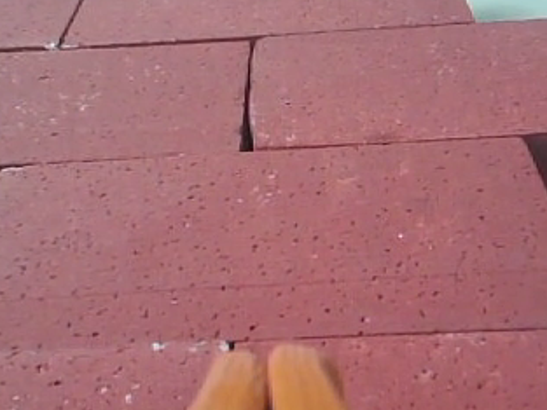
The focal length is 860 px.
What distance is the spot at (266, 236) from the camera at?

About 340 millimetres

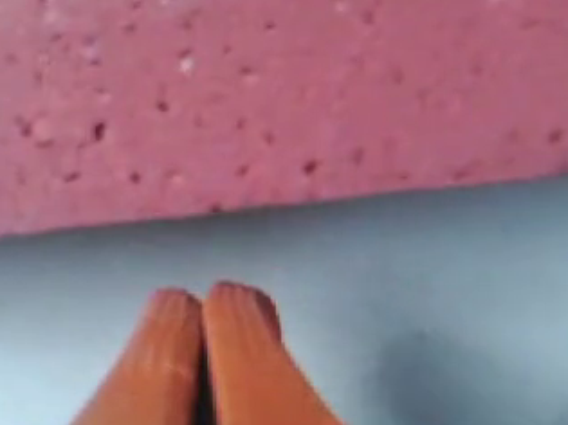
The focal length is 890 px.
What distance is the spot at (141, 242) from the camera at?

About 158 millimetres

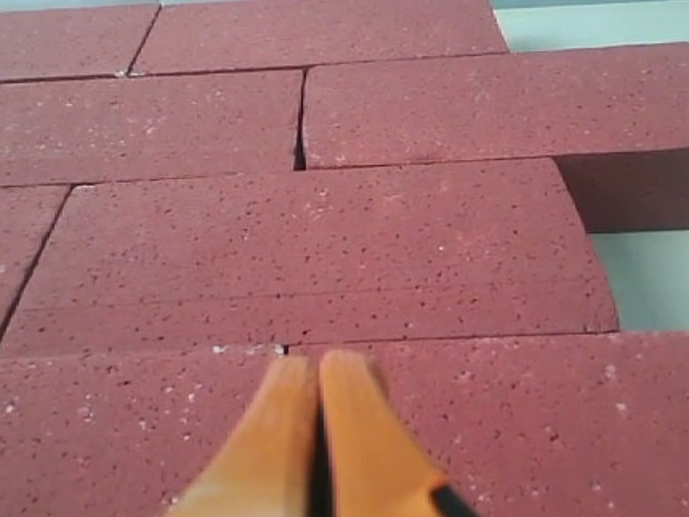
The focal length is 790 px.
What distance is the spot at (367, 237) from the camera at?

About 343 millimetres

